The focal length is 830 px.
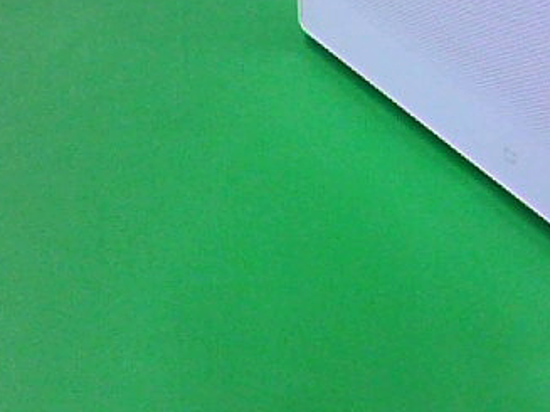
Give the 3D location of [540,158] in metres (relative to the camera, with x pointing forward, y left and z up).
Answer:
(0.412, -0.134, 0.024)

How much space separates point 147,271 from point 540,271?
206mm

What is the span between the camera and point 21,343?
0.42 metres

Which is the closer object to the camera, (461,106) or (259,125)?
(461,106)

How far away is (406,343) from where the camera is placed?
0.41 m

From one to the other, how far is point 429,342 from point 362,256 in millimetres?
59

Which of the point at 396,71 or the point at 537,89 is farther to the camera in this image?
the point at 396,71

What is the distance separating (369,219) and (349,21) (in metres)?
0.12

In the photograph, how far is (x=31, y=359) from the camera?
420 millimetres

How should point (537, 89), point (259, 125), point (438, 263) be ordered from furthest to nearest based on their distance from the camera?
point (259, 125) → point (438, 263) → point (537, 89)

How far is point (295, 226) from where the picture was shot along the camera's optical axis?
45.6 centimetres

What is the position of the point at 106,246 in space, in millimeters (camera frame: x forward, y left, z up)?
(455, 90, -21)

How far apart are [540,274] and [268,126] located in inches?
7.09

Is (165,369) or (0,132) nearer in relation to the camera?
(165,369)

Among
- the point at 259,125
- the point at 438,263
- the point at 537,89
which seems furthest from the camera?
the point at 259,125

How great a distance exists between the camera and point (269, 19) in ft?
1.83

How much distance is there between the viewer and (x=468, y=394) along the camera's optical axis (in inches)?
15.48

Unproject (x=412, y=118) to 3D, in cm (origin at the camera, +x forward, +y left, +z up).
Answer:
(49.7, -8.4, 5.3)

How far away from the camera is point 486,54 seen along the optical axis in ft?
1.31

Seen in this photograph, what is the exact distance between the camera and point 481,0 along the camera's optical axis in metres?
0.38

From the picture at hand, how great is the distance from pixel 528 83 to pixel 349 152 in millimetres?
128

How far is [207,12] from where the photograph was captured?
56.5cm

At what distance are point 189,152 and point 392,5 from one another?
0.15 m
